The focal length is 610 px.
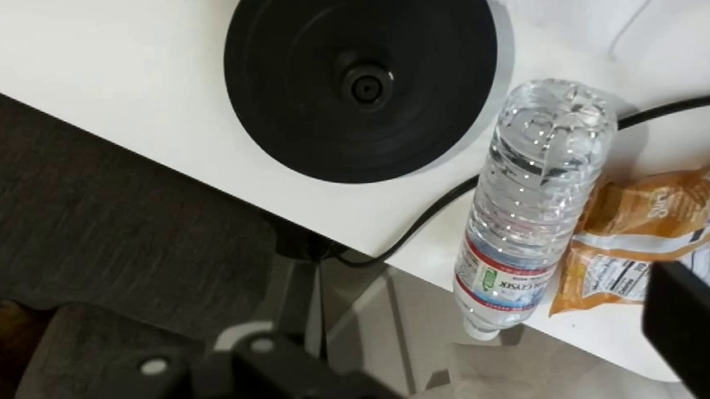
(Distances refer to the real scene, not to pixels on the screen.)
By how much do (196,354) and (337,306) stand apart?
83.0 centimetres

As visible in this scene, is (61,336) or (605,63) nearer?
(605,63)

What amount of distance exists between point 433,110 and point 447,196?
80 millimetres

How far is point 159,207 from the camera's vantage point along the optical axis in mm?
867

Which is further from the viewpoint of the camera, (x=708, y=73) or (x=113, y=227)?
(x=113, y=227)

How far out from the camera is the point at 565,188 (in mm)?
328

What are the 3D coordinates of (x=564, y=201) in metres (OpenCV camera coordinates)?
(0.116, 0.001, 0.334)

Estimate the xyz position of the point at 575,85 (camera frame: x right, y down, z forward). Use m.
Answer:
(0.132, -0.069, 0.362)

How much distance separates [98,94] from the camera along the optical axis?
1.113ft

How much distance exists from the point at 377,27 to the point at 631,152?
201 millimetres

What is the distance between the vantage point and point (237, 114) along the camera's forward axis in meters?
0.336

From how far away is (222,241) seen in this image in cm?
91.7

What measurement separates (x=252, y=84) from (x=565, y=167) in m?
0.172

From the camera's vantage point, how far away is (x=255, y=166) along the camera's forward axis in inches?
14.90

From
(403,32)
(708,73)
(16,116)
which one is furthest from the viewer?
(16,116)

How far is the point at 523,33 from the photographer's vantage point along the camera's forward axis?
13.32 inches

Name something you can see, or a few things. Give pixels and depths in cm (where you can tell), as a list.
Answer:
- snack bag (663,244): 40.6 cm
- water bottle (530,202)

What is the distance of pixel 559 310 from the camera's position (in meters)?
0.466
